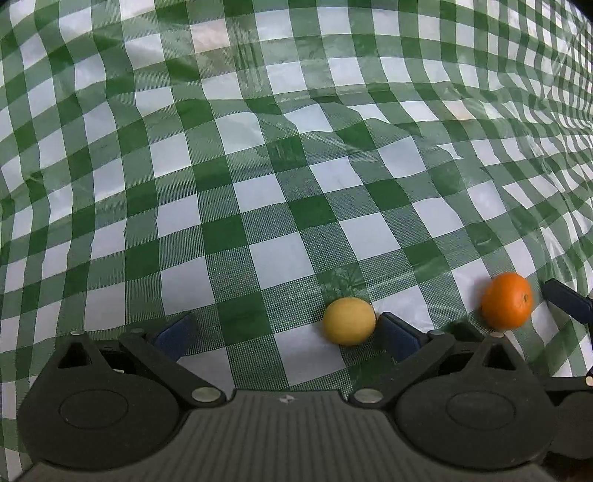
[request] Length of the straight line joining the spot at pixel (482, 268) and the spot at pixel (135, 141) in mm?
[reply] around 289 millimeters
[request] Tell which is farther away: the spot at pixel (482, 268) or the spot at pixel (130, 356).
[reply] the spot at pixel (482, 268)
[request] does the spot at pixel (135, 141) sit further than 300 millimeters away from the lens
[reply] no
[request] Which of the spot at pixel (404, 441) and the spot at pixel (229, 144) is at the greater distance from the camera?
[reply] the spot at pixel (229, 144)
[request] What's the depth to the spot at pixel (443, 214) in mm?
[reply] around 183 millimeters
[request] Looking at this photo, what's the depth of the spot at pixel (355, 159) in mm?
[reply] around 209 millimeters
